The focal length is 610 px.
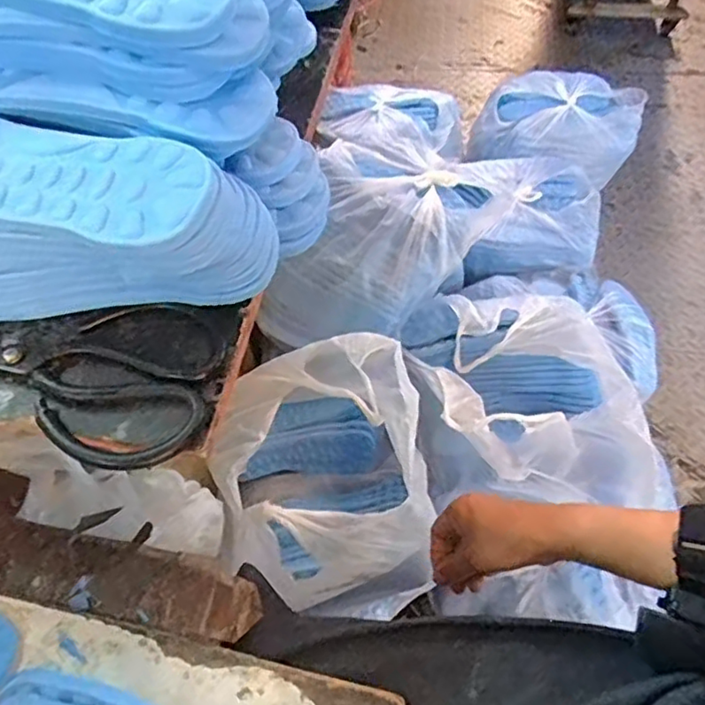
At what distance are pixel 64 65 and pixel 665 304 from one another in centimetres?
130.4

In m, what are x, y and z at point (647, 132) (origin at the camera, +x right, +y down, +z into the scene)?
(0.779, -0.581, 1.604)

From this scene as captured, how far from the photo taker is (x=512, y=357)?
0.872 metres

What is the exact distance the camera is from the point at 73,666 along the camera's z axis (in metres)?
0.423

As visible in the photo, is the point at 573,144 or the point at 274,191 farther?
the point at 573,144

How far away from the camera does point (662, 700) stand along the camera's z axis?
367 mm

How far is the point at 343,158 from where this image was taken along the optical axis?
0.952 m

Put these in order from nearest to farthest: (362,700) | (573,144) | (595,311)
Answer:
(362,700), (595,311), (573,144)

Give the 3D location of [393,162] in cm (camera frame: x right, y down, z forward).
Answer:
(6.8, -31.5, 100.9)

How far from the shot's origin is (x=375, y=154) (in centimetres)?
101.4

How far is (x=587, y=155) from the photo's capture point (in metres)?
1.307

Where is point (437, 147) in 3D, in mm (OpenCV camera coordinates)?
(191, -458, 1358)

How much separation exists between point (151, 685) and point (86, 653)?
0.179ft

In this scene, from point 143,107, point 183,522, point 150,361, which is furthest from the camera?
point 183,522

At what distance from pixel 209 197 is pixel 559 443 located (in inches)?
23.82

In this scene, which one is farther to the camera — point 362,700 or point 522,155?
point 522,155

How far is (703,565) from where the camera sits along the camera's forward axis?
0.383m

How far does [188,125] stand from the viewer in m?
0.311

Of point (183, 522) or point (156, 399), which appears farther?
point (183, 522)

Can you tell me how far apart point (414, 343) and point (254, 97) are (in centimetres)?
61.7

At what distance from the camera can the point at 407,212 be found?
0.909 m

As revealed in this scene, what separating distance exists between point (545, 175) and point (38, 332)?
112.1 cm

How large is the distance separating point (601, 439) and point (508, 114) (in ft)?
2.864
